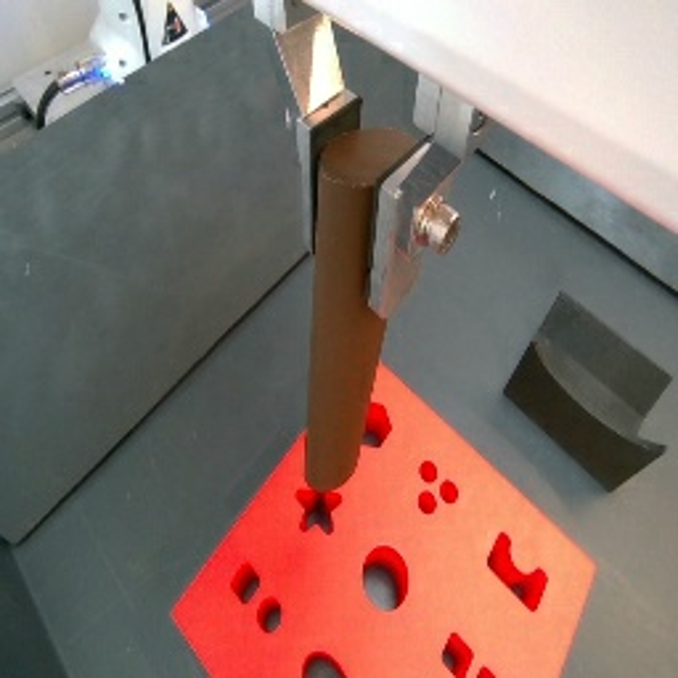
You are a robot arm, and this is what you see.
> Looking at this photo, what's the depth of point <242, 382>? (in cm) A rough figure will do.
44 cm
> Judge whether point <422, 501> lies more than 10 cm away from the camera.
yes
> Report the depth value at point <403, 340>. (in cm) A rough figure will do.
46 cm
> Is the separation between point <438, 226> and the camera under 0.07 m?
no
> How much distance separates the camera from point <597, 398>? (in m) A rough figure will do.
0.43 m
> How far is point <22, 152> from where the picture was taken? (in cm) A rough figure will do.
34 cm
